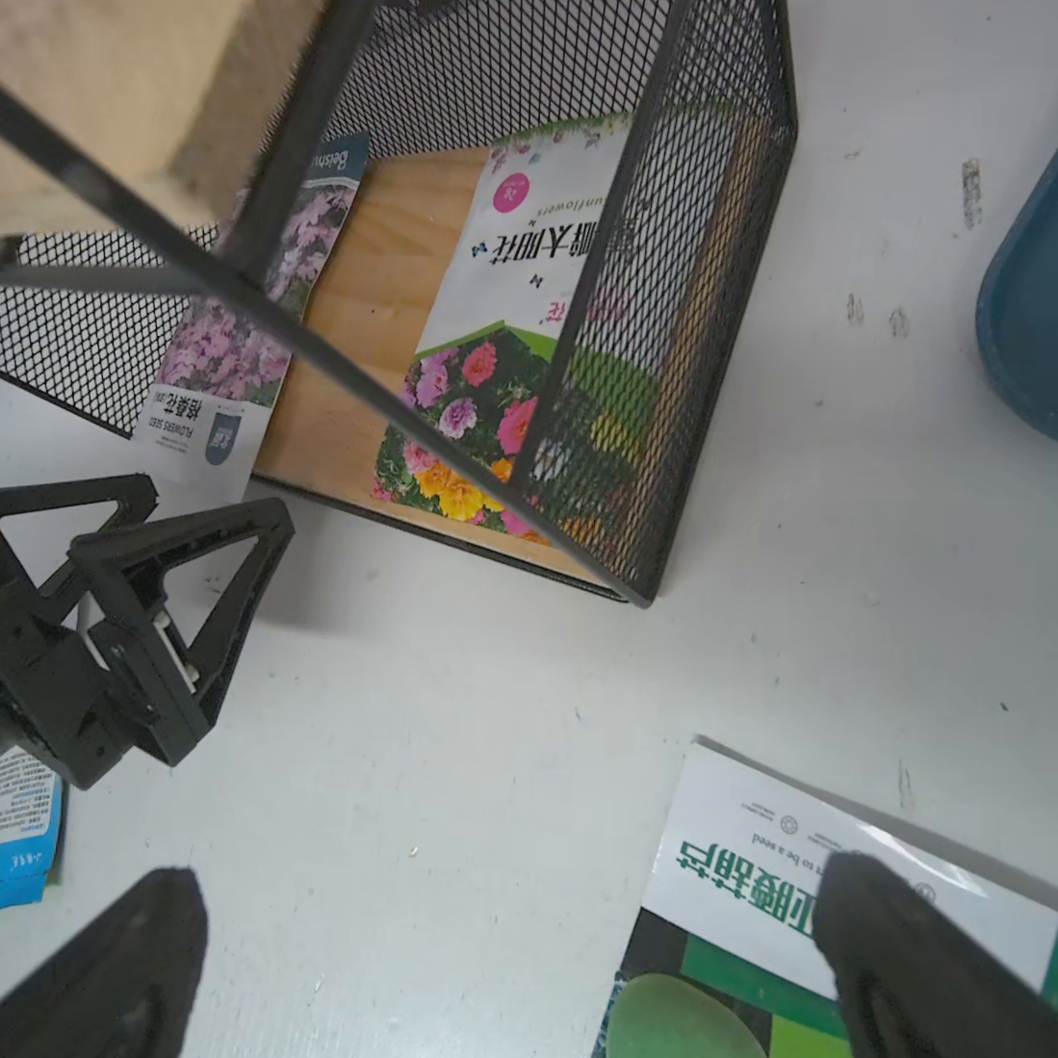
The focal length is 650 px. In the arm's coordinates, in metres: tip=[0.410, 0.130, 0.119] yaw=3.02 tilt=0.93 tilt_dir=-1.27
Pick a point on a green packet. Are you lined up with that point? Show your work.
Green packet: pixel (735, 854)
Spot straight below the gripper: (639, 824)
Offset right in the image ≈ 0.025 m
Offset up in the image ≈ -0.006 m
Image right, in the arm's axes = (cos(yaw), sin(yaw)) = (cos(3.02), sin(3.02)) = (-0.993, 0.121)
Image up, in the arm's axes = (-sin(yaw), cos(yaw)) = (-0.121, -0.993)
Move = offset right * image right + offset up * image up = 0.025 * (-0.993, 0.121) + (-0.006) * (-0.121, -0.993) = (-0.024, 0.009) m
Goal = tip + move = (0.410, 0.130) + (-0.024, 0.009) = (0.386, 0.139) m
Distance to move = sqrt((-0.024)^2 + 0.009^2) = 0.026 m
Lined up (within 0.02 m)? 0.026 >= 0.02, so no
